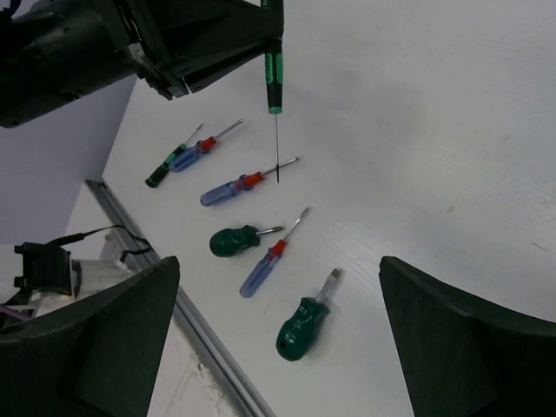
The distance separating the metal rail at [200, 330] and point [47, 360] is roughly 41cm.
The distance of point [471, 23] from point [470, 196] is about 14cm.
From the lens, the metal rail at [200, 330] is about 45cm away.
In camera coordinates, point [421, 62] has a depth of 30cm.
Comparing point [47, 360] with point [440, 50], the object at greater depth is point [440, 50].
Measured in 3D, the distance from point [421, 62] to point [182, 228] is 37cm.
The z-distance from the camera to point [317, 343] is 33cm.
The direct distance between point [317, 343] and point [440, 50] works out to 29cm.
